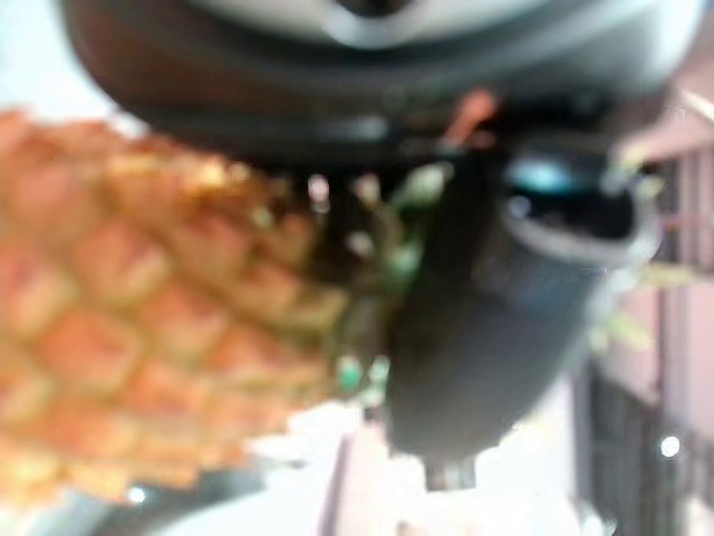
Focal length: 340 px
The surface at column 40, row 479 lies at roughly 2.8 in from the camera.
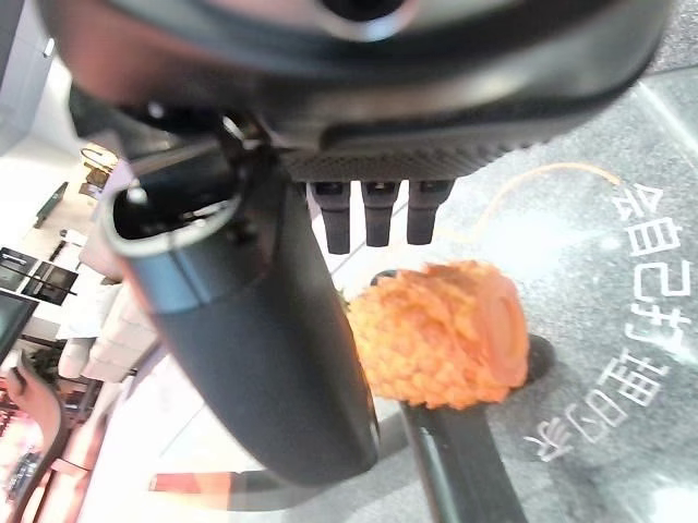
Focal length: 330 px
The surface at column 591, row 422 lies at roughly 7.1 in from the camera.
